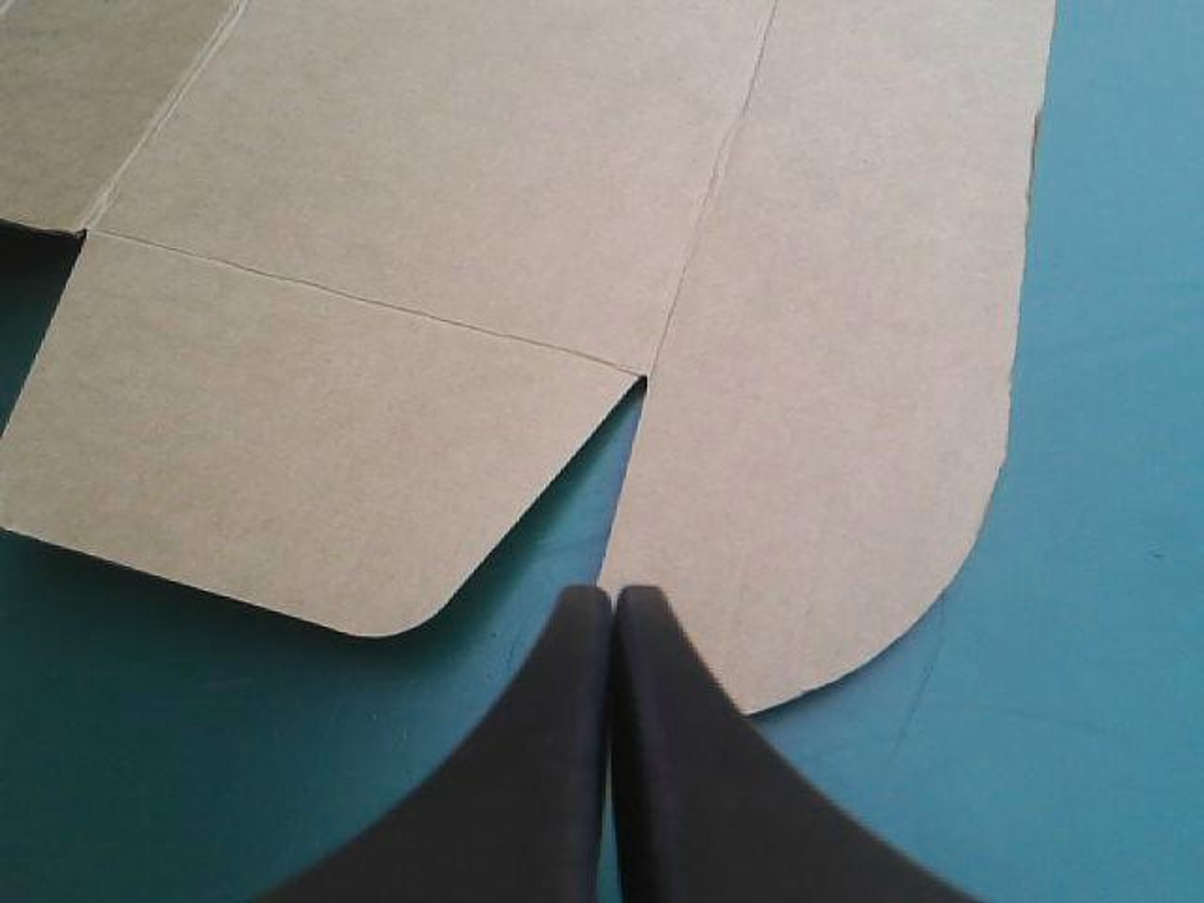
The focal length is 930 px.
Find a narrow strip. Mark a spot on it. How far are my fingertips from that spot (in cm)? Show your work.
Where the fingertips would meet: at (610, 652), depth: about 12.2 cm
Narrow strip: at (847, 377), depth: about 24.6 cm
Ahead = object depth - fingertip depth = 24.6 - 12.2 = 12.4 cm
Right of the fingertips: about 6.4 cm
Down from the fingertips: about -4.0 cm
Distance = sqrt(ahead^2 + right^2 + down^2) = sqrt(12.4^2 + 6.4^2 + (-4.0)^2) = 14.5 cm
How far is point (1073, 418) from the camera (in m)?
0.245
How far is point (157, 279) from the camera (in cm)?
25.8
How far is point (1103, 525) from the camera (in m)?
0.231
